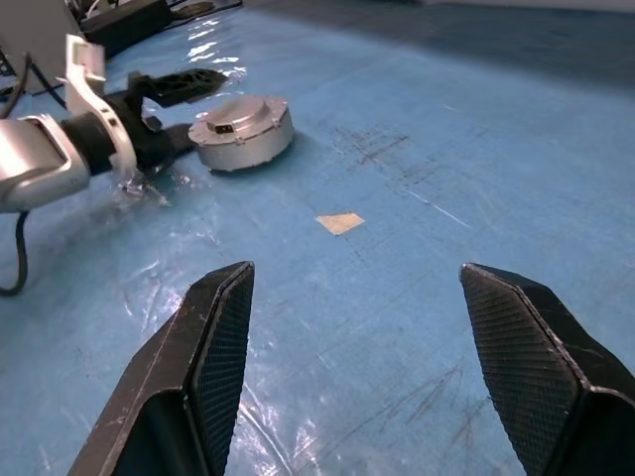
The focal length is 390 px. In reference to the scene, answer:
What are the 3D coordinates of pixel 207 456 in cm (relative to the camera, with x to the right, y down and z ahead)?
(-1.8, 3.6, 6.5)

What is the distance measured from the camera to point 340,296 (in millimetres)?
221

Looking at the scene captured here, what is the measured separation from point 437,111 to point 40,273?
34.2cm

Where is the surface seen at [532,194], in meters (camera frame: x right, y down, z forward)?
(0.145, -0.031, 0.257)

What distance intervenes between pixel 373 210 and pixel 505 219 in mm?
83

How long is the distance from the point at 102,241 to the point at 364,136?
0.738 feet

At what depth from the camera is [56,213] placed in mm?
322

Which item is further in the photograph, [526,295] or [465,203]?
[465,203]

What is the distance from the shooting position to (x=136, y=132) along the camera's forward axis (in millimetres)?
304

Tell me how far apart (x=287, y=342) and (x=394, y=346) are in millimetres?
55

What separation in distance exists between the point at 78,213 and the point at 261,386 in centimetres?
22.8

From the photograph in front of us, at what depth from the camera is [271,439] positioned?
0.562ft

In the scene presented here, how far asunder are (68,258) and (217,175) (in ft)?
0.415

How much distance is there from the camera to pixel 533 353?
7.1cm

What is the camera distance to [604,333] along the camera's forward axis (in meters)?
0.181

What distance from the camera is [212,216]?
28.7cm

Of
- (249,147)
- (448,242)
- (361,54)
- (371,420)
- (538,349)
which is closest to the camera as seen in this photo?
(538,349)

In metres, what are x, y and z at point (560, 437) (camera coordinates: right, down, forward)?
(0.040, 0.032, 0.063)

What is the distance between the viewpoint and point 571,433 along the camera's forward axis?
2.43 inches

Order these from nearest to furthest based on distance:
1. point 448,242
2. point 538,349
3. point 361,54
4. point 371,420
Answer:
point 538,349 → point 371,420 → point 448,242 → point 361,54

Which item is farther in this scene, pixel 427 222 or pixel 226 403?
pixel 427 222

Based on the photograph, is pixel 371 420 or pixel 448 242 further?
pixel 448 242

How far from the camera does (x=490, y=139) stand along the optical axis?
308mm
